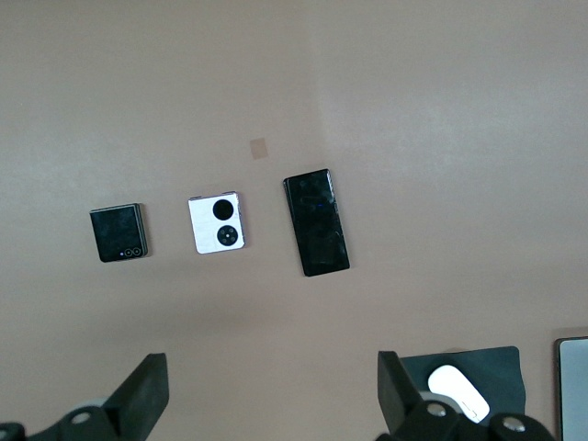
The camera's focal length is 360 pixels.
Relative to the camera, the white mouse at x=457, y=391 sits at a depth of 54.7 centimeters.
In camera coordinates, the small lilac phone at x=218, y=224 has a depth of 53.8 centimeters.
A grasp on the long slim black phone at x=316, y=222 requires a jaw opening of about 7.1 centimeters.
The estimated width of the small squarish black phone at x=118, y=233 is 7.7 centimeters.
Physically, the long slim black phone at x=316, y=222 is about 15.5 centimeters in length.
